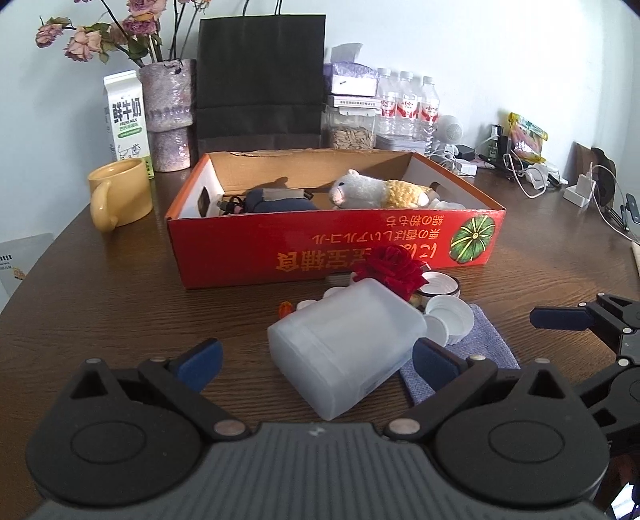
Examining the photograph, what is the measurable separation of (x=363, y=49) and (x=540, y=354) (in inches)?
27.82

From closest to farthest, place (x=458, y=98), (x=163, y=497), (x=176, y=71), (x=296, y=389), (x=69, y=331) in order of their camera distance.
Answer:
(x=163, y=497) → (x=296, y=389) → (x=69, y=331) → (x=176, y=71) → (x=458, y=98)

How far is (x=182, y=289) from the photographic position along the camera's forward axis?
0.256 meters

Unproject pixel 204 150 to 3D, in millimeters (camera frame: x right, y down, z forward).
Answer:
(-232, -239, 549)

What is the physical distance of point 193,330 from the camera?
21.7 centimetres

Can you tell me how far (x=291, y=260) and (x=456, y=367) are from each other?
0.581ft

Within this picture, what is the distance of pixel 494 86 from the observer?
65.3cm

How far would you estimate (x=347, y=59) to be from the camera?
0.506 m

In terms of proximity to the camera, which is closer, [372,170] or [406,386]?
[406,386]

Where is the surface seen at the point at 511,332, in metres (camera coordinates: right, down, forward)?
(0.173, 0.058, 0.222)

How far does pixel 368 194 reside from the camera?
0.319m

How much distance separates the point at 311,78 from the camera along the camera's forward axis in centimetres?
50.4

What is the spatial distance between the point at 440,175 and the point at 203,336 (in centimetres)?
35.9

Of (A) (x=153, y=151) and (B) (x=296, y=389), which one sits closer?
(B) (x=296, y=389)

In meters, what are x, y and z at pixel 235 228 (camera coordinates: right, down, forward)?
(-0.064, -0.030, 0.224)

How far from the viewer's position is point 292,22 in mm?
435

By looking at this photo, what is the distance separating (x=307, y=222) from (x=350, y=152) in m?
0.250

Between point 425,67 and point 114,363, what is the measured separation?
0.851 meters

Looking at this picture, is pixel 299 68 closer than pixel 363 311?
No

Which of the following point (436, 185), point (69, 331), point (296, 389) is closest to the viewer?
point (296, 389)

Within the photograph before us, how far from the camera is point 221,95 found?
498 millimetres

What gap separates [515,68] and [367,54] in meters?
0.511

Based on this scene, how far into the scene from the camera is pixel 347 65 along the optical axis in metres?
0.482
